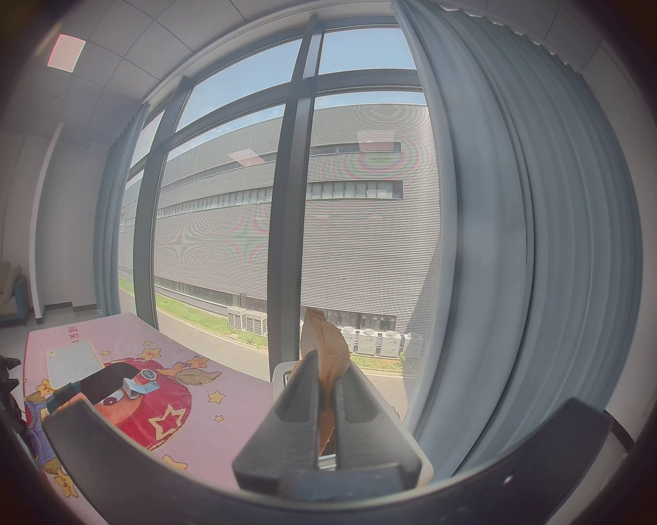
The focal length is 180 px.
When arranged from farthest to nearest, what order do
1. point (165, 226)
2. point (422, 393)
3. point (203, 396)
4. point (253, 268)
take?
point (165, 226) > point (253, 268) > point (422, 393) > point (203, 396)

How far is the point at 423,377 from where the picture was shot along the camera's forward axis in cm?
38.6

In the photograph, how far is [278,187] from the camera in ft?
1.946

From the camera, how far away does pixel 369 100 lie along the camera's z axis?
1.802ft

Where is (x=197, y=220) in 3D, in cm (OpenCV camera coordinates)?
(-70.7, -22.8, 82.1)

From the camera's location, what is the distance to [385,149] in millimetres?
565

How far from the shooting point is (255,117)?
684mm

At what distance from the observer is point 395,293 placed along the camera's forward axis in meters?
0.603

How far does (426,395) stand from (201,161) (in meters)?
1.443

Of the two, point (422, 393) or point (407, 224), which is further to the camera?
point (407, 224)

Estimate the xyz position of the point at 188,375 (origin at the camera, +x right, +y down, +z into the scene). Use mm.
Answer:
(-347, 282, 323)

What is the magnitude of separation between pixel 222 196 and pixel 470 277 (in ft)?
3.300

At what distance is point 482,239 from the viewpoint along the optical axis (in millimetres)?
327

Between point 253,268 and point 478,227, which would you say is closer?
point 478,227

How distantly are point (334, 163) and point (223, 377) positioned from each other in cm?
76.4

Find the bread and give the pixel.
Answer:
(328, 349)

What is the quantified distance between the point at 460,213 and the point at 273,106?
2.960 ft

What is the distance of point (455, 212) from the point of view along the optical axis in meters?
0.371
